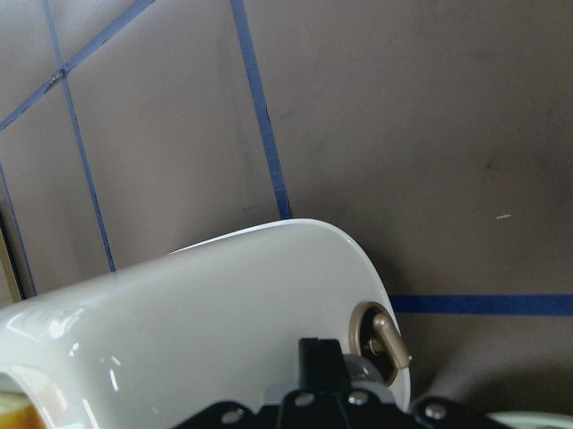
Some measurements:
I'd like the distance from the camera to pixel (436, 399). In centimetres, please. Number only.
10.8
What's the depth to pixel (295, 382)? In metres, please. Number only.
0.158
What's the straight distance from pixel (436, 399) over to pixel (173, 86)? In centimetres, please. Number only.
28.1
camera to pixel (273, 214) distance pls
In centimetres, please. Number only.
27.5
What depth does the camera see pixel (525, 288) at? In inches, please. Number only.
7.4
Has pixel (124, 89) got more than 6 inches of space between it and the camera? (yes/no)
yes
